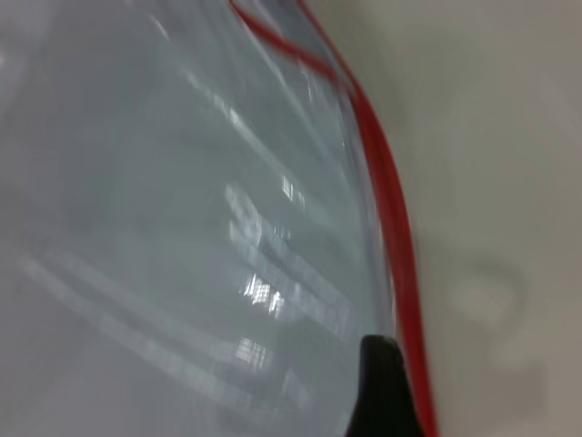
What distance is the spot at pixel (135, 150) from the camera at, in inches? ~10.8 in.
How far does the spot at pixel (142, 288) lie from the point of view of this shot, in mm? ~266 mm.
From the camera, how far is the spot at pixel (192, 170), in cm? ~27.5 cm.
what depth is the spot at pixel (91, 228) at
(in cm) ~26.8 cm.
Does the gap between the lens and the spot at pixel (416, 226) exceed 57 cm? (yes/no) No.
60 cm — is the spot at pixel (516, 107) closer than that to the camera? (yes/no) Yes.
